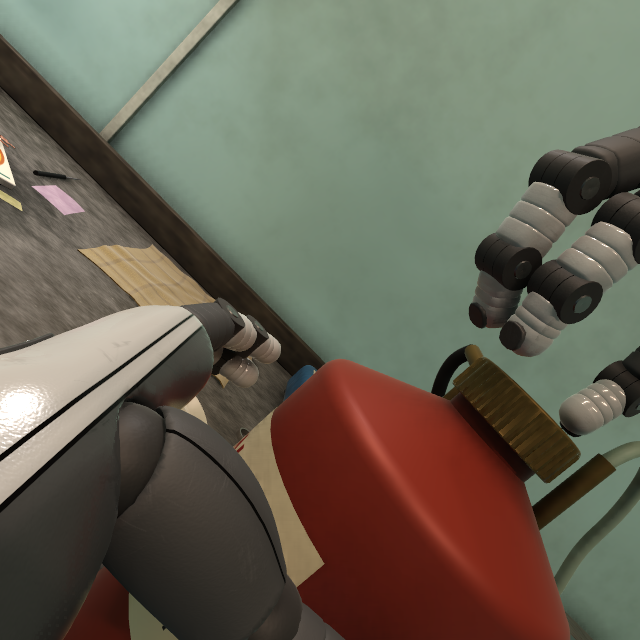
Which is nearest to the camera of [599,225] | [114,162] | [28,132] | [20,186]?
[599,225]

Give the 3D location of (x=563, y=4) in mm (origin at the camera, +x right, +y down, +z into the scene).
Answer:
(338, -439, 629)

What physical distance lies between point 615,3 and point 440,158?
0.311 metres

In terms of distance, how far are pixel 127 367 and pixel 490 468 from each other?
4.53 inches

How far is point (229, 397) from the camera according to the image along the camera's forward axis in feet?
1.510

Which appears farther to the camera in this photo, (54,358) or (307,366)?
(307,366)

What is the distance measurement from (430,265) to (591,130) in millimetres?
299

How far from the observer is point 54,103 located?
0.618 m

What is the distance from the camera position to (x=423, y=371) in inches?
28.68

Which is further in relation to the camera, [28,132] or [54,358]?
[28,132]

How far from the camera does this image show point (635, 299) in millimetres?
707

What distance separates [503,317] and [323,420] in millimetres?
68

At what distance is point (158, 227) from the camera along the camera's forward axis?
64.9cm

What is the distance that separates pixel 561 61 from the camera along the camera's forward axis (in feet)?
2.107

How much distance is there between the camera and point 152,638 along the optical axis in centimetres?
13.8

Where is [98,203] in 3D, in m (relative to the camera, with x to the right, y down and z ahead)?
(-0.285, -0.150, 0.582)

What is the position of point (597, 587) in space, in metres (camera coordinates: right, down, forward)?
(0.494, 0.476, 0.805)

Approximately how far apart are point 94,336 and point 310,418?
0.246 ft

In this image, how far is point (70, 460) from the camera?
6.3cm

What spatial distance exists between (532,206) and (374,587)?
117 mm

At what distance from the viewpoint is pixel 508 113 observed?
2.149 ft

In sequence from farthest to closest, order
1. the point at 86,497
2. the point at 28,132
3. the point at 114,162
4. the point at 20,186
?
the point at 114,162 → the point at 28,132 → the point at 20,186 → the point at 86,497

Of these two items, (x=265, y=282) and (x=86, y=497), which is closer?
(x=86, y=497)
